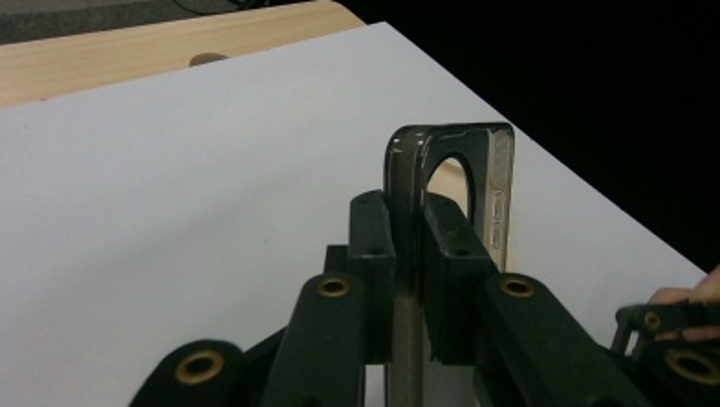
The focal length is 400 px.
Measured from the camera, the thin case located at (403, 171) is 99 millimetres away.
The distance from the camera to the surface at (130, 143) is 293 millimetres.
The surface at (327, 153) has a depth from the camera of 349 millimetres.
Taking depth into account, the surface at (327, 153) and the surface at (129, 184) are 153 millimetres apart.
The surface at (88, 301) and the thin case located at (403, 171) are 212 millimetres apart.
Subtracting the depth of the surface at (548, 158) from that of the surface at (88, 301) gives -224 millimetres.
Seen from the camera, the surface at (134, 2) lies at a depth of 1450 millimetres.
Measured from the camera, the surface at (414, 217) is 100 millimetres away.
